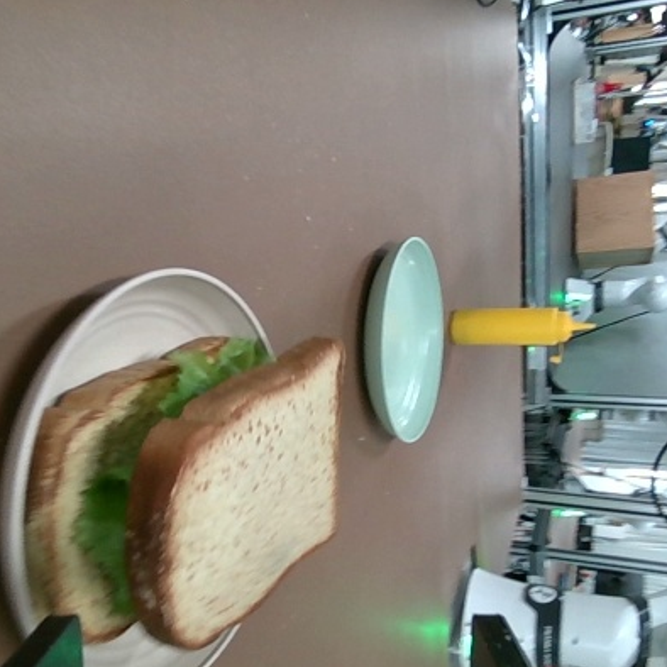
[request] What planar nudge makes the fingers point straight at the sandwich? Report lengths in mm. A rough figure will do. Reply in plain English.
[reply] 39 millimeters left and 22 millimeters up, then it's aligned.
[request] Tell me how far the end effector's fingertips are from the bottom bread slice near (234,490). Report lengths in mm. A rough figure will do. Reply in plain English.
[reply] Close to 112 millimeters.
[request] What's the approach distance from the fingertips to the sandwich? Report lengths in mm. A rough figure will do. Reply in plain English.
[reply] 75 millimeters along the approach axis.
